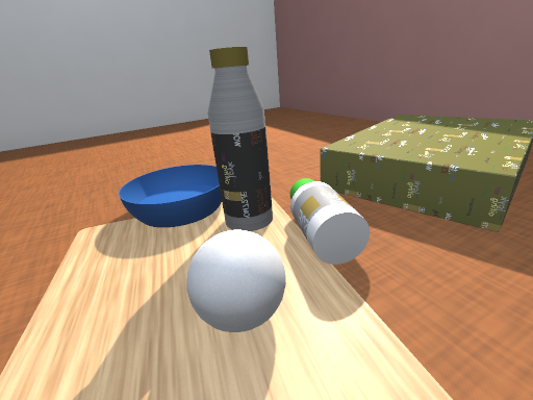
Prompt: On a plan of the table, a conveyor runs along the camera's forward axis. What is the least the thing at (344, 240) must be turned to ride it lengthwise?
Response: 8°

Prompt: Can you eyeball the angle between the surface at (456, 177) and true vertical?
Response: 0°

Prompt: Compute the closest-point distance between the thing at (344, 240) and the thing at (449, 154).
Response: 4.7 cm

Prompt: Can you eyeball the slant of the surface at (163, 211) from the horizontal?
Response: 78°

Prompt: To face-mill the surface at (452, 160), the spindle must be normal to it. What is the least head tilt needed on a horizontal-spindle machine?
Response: 90°

